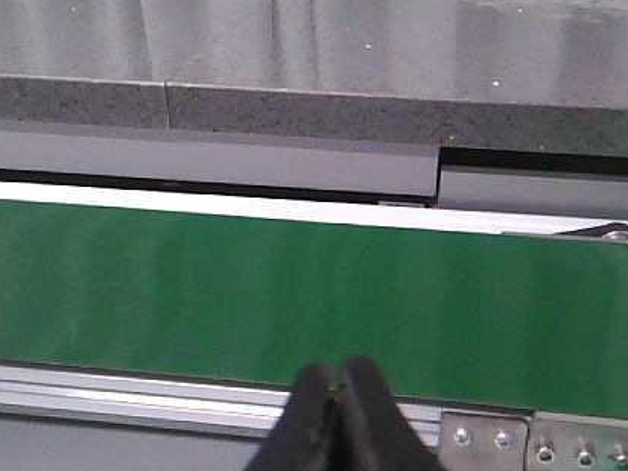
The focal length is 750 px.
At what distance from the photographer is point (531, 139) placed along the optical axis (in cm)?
56.1

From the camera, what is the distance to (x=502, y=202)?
0.608 metres

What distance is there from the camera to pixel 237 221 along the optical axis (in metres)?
0.431

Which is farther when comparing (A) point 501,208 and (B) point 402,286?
(A) point 501,208

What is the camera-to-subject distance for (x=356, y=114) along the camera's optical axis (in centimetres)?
57.2

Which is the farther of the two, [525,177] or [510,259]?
[525,177]

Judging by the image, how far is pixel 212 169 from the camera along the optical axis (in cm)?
62.7

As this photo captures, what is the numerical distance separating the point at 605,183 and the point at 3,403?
0.463 metres

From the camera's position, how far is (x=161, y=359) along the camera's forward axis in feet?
1.038

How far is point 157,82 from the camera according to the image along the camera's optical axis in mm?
588

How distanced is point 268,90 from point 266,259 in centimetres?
22.0

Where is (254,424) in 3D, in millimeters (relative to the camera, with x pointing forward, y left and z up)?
(308, 24, -77)

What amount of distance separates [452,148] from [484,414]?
34.3cm

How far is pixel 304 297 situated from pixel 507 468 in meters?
0.120

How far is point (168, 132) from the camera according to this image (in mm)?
617

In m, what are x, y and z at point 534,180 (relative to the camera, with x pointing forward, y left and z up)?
(0.596, -0.177, 0.044)

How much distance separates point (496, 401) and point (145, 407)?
5.58 inches

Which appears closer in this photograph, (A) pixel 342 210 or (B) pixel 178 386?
(B) pixel 178 386

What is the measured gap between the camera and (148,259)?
0.392 m

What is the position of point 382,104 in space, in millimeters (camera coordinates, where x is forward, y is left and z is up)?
(565, -52, 100)

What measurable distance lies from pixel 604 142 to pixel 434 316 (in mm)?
283

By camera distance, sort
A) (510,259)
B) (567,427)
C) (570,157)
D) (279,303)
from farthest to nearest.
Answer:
(570,157), (510,259), (279,303), (567,427)

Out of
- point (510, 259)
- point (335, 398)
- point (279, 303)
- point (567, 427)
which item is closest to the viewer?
point (335, 398)
